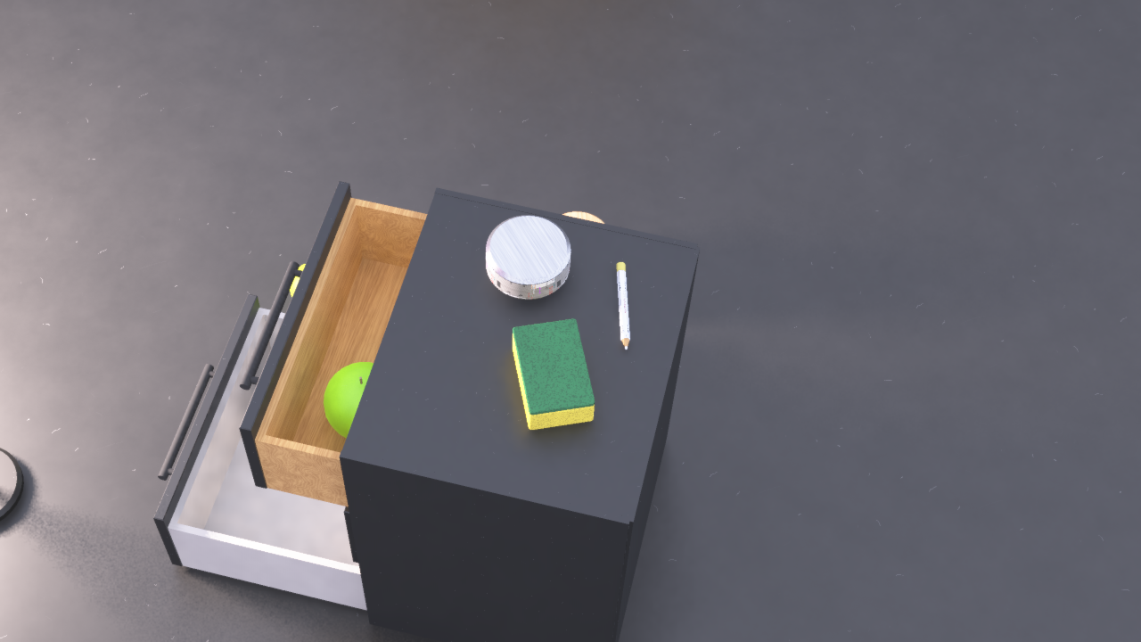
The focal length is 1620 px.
### Length of the straight line joining the pencil at (x=623, y=304) and the sponge at (x=553, y=374)?
0.4 feet

### How far apart, point to point, are the can at (x=528, y=257) and the spot at (x=176, y=345)?
2.1 feet

### How much distance separates the camera from the sponge at (x=553, y=374)?
5.1 feet

